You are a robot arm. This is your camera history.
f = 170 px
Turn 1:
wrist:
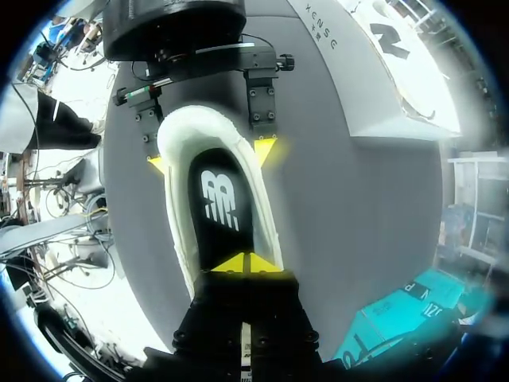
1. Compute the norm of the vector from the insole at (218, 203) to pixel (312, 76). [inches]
8.4
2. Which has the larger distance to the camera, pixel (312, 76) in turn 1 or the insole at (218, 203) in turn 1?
pixel (312, 76) in turn 1
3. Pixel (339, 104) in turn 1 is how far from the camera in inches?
7.4
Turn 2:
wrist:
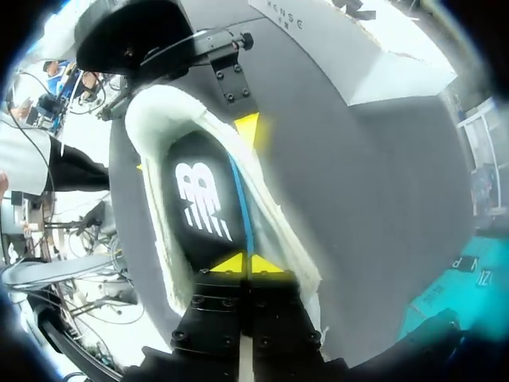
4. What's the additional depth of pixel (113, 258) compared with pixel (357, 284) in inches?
20.6
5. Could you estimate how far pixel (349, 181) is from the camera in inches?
6.2
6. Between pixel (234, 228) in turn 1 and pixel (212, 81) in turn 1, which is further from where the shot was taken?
pixel (212, 81) in turn 1
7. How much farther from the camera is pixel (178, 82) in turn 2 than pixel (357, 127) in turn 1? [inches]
1.3
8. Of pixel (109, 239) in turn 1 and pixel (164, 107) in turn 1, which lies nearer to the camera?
pixel (164, 107) in turn 1
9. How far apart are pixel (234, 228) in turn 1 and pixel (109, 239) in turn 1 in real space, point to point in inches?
38.9
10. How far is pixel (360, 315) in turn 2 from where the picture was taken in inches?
5.5
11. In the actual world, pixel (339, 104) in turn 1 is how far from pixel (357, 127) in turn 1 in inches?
1.8
